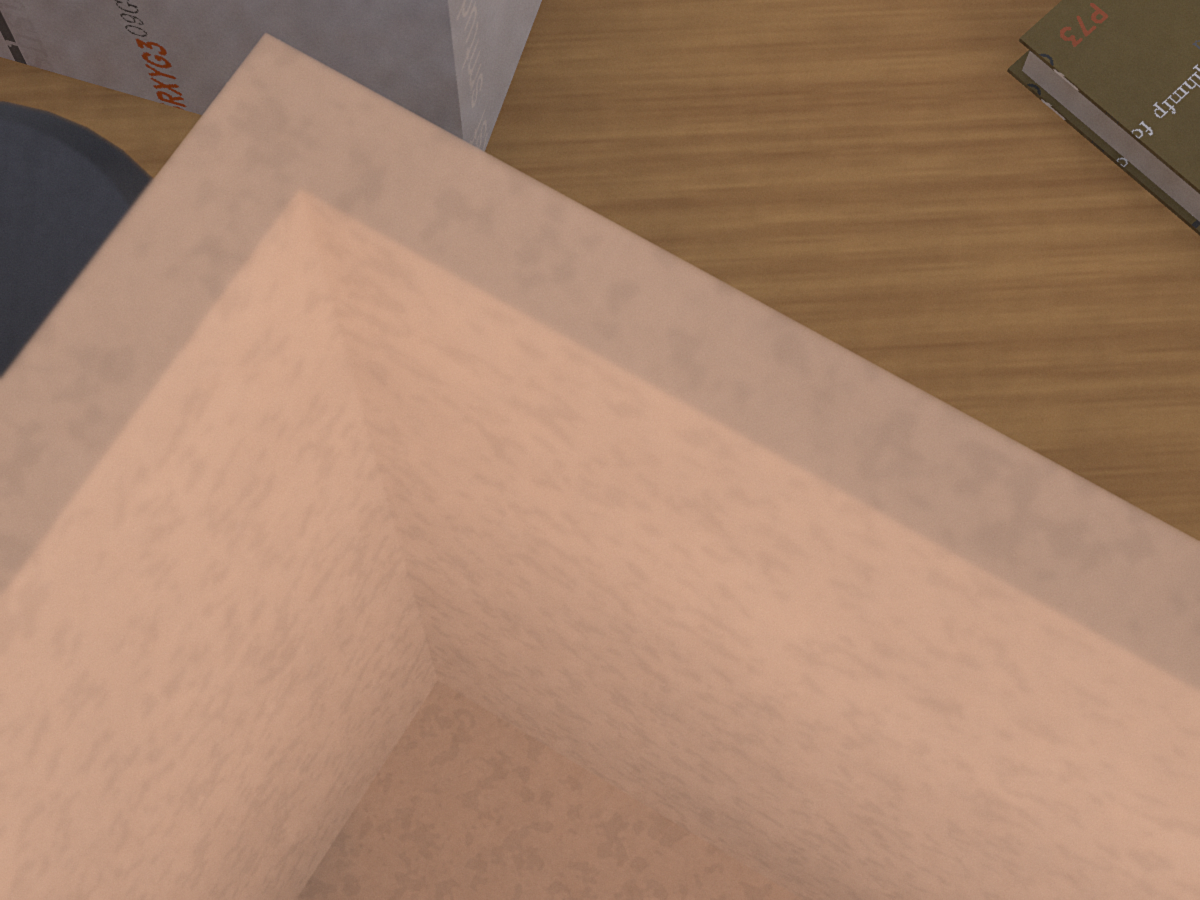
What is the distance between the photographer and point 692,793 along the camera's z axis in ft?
0.933

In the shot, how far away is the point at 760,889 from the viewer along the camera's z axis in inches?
12.13

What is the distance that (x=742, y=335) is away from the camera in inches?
6.23

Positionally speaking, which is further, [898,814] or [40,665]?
[898,814]

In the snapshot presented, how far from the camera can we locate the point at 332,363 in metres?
0.192

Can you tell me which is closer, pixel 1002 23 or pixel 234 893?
pixel 234 893

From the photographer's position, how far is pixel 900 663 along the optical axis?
7.17 inches

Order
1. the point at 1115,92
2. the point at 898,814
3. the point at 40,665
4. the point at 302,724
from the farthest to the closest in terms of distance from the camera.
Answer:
1. the point at 1115,92
2. the point at 302,724
3. the point at 898,814
4. the point at 40,665

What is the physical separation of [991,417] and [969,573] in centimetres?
18.9

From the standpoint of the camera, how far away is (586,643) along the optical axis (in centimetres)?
24.2

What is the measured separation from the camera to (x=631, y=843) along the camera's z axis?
310mm

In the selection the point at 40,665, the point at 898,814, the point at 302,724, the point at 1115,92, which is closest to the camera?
the point at 40,665

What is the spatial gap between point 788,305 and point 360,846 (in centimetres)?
11.6

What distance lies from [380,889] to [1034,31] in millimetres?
183

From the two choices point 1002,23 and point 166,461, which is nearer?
point 166,461

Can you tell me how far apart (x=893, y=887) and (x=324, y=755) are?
7.8 centimetres

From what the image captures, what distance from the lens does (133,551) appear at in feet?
0.558

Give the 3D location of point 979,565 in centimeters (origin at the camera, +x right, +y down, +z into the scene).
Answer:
(2.9, 0.9, 15.2)

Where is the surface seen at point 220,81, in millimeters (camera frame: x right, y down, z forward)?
(-64, -63, 342)

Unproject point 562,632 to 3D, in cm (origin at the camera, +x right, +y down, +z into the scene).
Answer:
(-0.5, 2.2, 24.4)

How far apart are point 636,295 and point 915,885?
0.407ft

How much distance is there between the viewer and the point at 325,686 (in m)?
0.255

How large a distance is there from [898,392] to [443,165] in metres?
0.041
